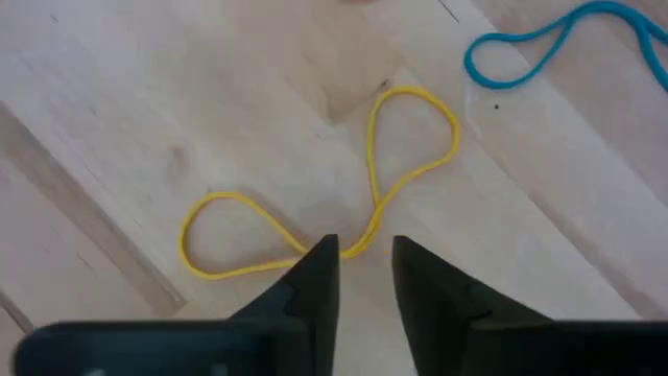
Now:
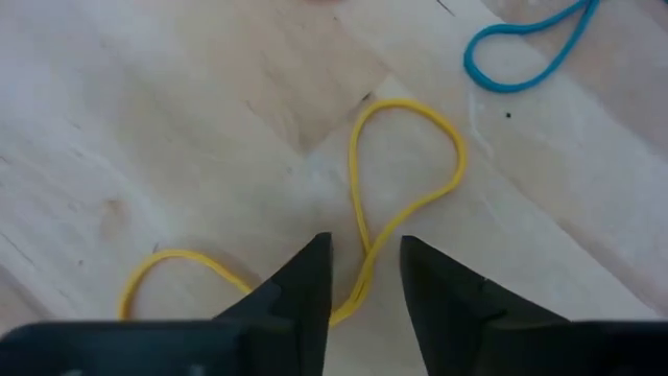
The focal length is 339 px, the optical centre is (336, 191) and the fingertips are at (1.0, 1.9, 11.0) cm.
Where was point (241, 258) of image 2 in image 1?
[278, 202]
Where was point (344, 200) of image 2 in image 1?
[362, 163]
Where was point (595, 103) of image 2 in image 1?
[567, 103]
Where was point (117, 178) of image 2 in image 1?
[180, 131]
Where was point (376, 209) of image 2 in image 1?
[386, 171]
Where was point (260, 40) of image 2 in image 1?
[301, 31]
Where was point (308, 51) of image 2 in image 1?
[339, 43]
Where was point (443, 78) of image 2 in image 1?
[446, 73]
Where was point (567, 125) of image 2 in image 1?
[543, 119]
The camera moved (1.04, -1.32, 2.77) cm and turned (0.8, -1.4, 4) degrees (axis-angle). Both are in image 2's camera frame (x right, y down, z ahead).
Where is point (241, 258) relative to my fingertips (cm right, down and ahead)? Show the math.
Same point in image 1: (278, 202)
Lens distortion: small
Without the rotation = (278, 202) rotated by (-0.8, 1.4, -4) degrees = (288, 210)
Disparity in y = 210 - 258 = -48 px
Pixels from centre = 210 - 191 = 19 px
Depth = (focal length * move down - pixels from centre * move ahead) / disparity = (339 * (-1.32) - 19 * 2.77) / (-48) = (-447.48 - 52.63) / (-48) = -500.11 / (-48) = 10.4 cm
Right of the camera = (x - centre x) * depth / focal length = (241 - 336) * 10.4 / 339 = -2.9 cm
Down from the camera = (y - centre y) * depth / focal length = (258 - 191) * 10.4 / 339 = 2.1 cm
From the fingertips = (right, down, depth) - fingertips = (-2.9, 2.1, 10.4) - (1.0, 1.9, 11.0) = (-3.9, 0.2, -0.6) cm
Is that point where the fingertips would close? maybe
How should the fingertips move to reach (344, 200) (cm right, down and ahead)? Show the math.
Same point in image 1: (362, 163)
Lens distortion: small
Without the rotation = (362, 163) rotated by (-0.8, 1.4, -4) degrees = (368, 166)
Disparity in y = 166 - 200 = -34 px
Pixels from centre = 166 - 191 = -25 px
Depth = (focal length * move down - pixels from centre * move ahead) / disparity = (339 * (-1.32) - (-25) * 2.77) / (-34) = (-447.48 - (-69.25)) / (-34) = -378.23 / (-34) = 11.1 cm
Right of the camera = (x - centre x) * depth / focal length = (344 - 336) * 11.1 / 339 = 0.3 cm
Down from the camera = (y - centre y) * depth / focal length = (200 - 191) * 11.1 / 339 = 0.3 cm
From the fingertips = (right, down, depth) - fingertips = (0.3, 0.3, 11.1) - (1.0, 1.9, 11.0) = (-0.7, -1.6, 0.1) cm
Is that point where the fingertips would close? maybe
